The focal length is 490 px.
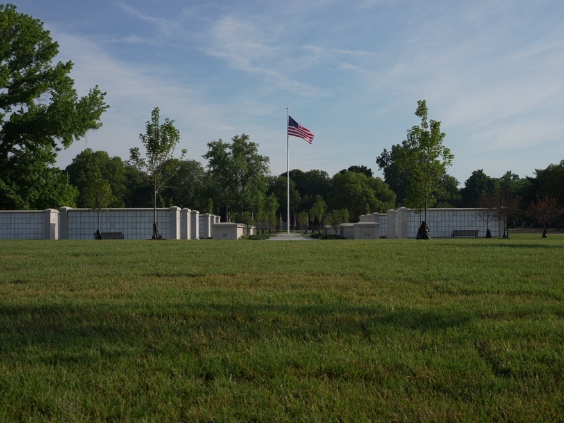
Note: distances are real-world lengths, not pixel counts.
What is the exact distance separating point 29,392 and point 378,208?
214 feet

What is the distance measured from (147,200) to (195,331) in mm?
77068

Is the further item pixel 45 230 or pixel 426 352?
pixel 45 230

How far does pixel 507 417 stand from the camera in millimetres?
2359

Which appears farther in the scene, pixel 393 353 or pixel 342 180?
pixel 342 180

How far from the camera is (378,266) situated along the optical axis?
8909mm

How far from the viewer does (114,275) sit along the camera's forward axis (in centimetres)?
771

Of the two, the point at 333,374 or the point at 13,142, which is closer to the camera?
the point at 333,374

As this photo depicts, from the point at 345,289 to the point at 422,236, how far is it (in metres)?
22.2

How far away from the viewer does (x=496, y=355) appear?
324 centimetres

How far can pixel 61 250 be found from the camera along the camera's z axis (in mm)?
13712

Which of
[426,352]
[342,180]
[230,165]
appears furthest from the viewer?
[342,180]

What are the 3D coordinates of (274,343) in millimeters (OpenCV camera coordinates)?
(-56, 962, 3550)

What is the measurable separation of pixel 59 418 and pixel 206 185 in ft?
210

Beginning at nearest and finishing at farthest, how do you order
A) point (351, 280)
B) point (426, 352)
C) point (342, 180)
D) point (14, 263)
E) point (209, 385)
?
point (209, 385) < point (426, 352) < point (351, 280) < point (14, 263) < point (342, 180)

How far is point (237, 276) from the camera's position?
24.7 ft

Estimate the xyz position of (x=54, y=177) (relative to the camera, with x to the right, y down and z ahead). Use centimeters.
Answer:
(-1726, -258, 3677)

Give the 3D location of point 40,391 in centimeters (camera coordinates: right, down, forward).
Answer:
(-134, 100, 269)

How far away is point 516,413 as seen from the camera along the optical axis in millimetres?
2399

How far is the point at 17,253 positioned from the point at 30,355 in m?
10.6

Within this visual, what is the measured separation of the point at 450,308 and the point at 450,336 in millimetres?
1193

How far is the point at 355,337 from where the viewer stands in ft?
12.1

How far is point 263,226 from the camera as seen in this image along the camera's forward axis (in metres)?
75.0
